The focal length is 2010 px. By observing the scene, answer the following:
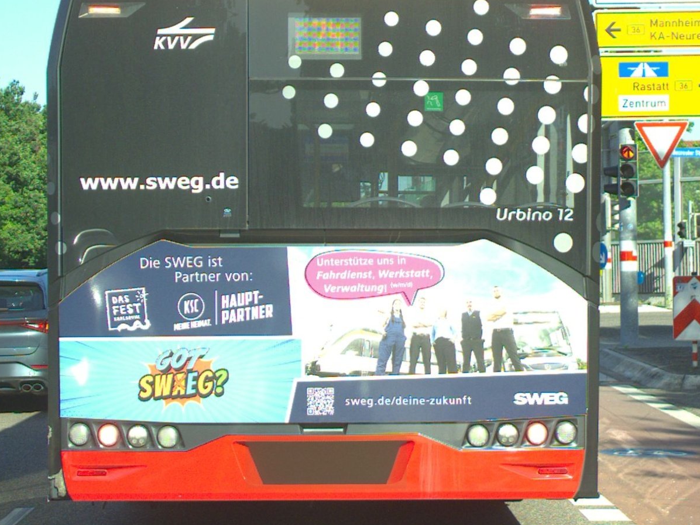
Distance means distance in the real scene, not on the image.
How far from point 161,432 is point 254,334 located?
1.99ft

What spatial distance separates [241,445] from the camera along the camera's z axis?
9.08 m

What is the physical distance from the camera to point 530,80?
9083 millimetres

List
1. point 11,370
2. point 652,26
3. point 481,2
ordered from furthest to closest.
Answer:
point 652,26
point 11,370
point 481,2

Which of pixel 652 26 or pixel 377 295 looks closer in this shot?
pixel 377 295

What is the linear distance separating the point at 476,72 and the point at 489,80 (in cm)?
17

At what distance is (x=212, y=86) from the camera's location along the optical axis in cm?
911

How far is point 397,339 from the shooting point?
906 cm

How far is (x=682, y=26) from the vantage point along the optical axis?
30637 millimetres

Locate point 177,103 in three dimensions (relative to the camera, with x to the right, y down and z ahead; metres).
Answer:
(-0.78, -0.71, 9.04)

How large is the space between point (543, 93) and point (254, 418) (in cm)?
196

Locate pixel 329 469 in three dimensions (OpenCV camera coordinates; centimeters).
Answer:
(-10, 94, 918)

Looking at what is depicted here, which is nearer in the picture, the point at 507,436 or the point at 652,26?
the point at 507,436

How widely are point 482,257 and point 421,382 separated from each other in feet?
2.05

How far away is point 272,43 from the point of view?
9025mm

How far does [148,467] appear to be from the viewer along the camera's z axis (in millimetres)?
9074

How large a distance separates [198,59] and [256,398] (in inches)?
61.0

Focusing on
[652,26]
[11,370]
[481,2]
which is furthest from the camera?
[652,26]

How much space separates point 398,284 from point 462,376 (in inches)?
20.1

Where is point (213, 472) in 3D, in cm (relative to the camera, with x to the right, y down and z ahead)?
(-62, 95, 909)

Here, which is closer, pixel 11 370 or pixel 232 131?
pixel 232 131

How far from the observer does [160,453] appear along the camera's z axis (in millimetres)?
9082

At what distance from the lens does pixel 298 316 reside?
356 inches
